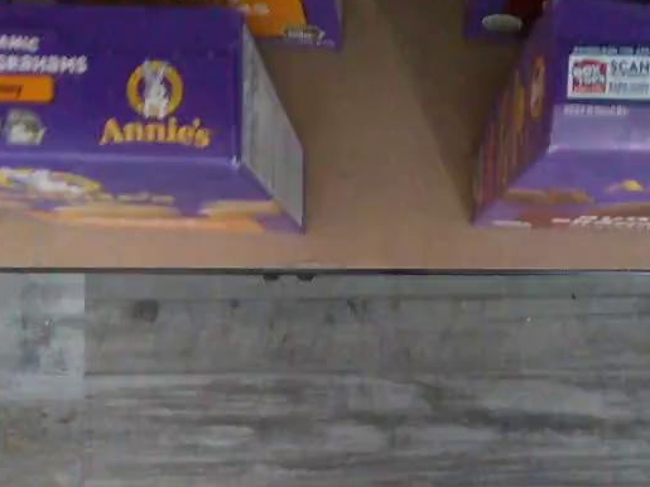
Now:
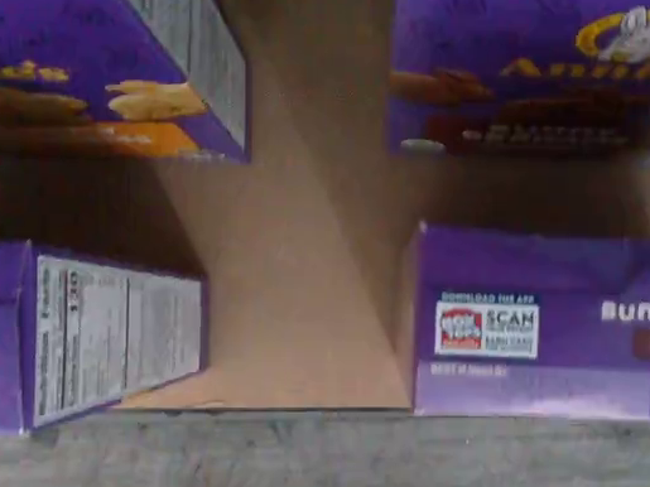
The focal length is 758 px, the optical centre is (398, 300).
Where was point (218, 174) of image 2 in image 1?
[313, 58]
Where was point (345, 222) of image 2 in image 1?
[426, 101]
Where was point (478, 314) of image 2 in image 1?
[604, 64]
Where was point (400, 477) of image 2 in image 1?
[467, 351]
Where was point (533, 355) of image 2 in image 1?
[648, 97]
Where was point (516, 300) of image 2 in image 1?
[635, 52]
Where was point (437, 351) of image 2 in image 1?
[569, 95]
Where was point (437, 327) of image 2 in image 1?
[569, 75]
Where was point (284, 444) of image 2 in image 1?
[361, 321]
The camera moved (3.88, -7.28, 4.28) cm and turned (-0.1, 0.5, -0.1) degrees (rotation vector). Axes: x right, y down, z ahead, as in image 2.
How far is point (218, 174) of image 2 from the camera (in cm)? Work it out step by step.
Match in image 1: (313, 58)
Lens distortion: small
With the camera's turn undone = (313, 58) rotated by (0.1, -0.5, 0.1) degrees = (307, 56)
Shift in y = 56 - 174 = -118 px
Pixels from centre = 56 - 300 = -244 px
Depth = (focal length × move down - pixels from centre × move ahead) / shift = (758 × (-7.28) - (-244) × 4.28) / (-118) = (-5518.24 - (-1044.32)) / (-118) = -4473.92 / (-118) = 37.9 cm
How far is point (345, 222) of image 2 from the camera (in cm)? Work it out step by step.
Match in image 1: (426, 101)
Lens distortion: small
With the camera's turn undone = (426, 101) rotated by (0.1, -0.5, 0.1) degrees = (420, 100)
Shift in y = 100 - 222 = -122 px
Pixels from centre = 100 - 300 = -200 px
Depth = (focal length × move down - pixels from centre × move ahead) / shift = (758 × (-7.28) - (-200) × 4.28) / (-122) = (-5518.24 - (-856)) / (-122) = -4662.24 / (-122) = 38.2 cm
